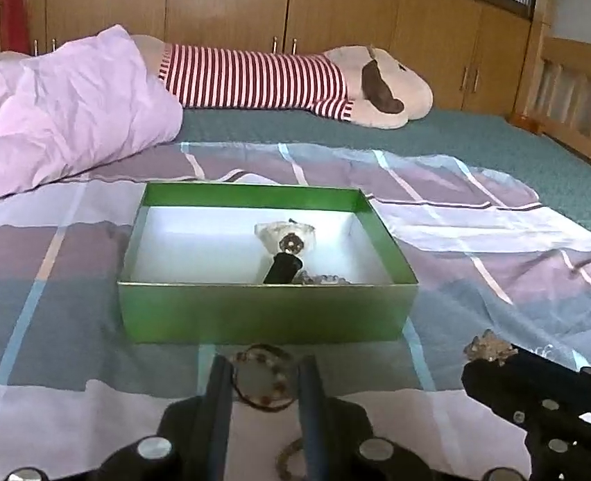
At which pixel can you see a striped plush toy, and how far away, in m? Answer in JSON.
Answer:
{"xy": [297, 87], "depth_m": 1.106}

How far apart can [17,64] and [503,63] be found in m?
1.69

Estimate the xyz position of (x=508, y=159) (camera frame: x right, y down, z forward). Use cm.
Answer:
(60.3, -23.2, 108.1)

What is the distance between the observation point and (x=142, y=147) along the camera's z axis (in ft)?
2.43

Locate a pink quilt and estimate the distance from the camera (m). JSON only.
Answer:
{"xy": [34, 119], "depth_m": 0.578}

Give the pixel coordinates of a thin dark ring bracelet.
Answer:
(263,403)

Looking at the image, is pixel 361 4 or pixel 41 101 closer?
pixel 41 101

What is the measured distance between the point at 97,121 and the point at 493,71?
4.973 feet

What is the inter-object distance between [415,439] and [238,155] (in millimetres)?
613

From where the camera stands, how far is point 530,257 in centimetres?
60.8

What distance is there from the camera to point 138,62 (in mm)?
759

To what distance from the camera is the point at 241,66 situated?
3.533ft

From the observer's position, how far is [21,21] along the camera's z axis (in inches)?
36.49

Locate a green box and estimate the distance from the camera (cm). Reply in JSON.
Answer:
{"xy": [263, 316], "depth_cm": 37.2}

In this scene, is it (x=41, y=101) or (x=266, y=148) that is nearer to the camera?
(x=41, y=101)

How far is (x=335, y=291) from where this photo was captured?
1.214 feet

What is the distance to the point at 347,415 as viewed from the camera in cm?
8.6

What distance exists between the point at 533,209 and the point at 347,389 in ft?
2.12

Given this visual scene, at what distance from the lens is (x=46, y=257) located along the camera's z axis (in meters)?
0.45

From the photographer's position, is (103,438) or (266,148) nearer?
(103,438)

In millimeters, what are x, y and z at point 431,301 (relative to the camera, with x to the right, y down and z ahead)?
(160, 70, 480)
